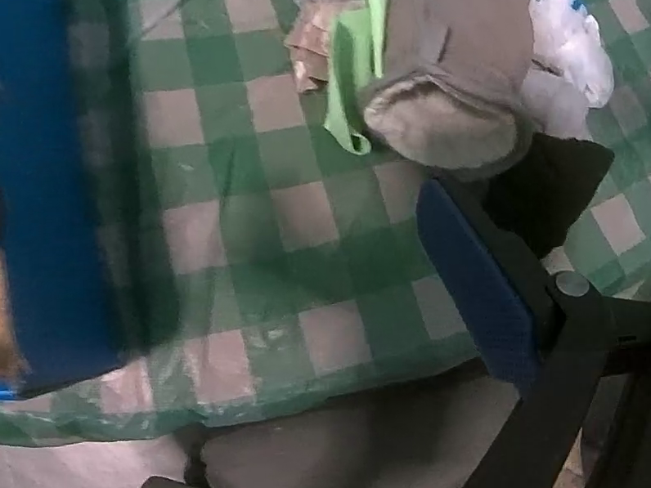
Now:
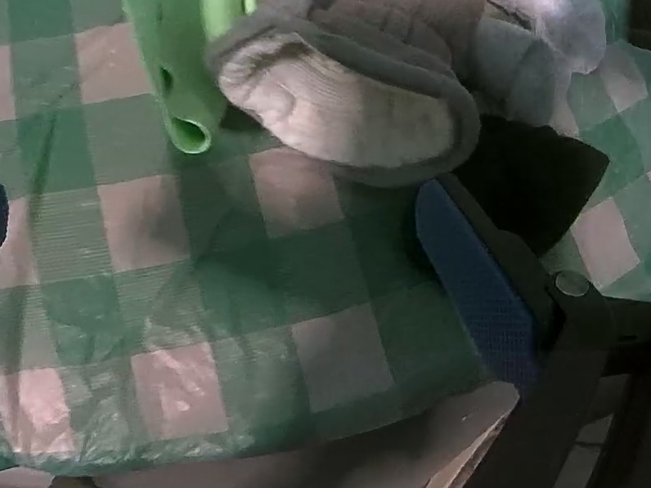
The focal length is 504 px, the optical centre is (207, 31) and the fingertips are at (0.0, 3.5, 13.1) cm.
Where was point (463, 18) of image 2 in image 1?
[519, 68]
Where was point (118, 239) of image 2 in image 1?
[287, 229]
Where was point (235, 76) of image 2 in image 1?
[377, 107]
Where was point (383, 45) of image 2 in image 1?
[476, 84]
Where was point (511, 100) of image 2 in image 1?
[548, 123]
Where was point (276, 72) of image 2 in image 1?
[398, 106]
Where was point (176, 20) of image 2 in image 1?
[339, 71]
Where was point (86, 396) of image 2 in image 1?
[264, 348]
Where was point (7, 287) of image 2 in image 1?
[201, 268]
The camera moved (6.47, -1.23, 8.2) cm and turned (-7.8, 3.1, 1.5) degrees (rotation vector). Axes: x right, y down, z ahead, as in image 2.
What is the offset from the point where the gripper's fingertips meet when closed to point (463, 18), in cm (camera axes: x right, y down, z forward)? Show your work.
Match in image 1: (519, 68)
Lens distortion: too large to triangulate
Depth ≈ 15.7 cm
Right of the camera ≈ 8.8 cm
Down from the camera ≈ -0.5 cm
Offset = (right, down, depth) − fingertips = (8.8, -0.5, 15.7) − (0.0, 3.5, 13.1) = (8.8, -4.0, 2.6) cm
If I closed now, would that point be between the fingertips? no
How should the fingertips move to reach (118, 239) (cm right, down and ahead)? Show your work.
Match in image 1: (287, 229)
Lens distortion: too large to triangulate
Depth ≈ 18.0 cm
Right of the camera ≈ -3.4 cm
Down from the camera ≈ 8.0 cm
Offset = (right, down, depth) − fingertips = (-3.4, 8.0, 18.0) − (0.0, 3.5, 13.1) = (-3.4, 4.5, 4.9) cm
If I closed now, would that point be between the fingertips? no
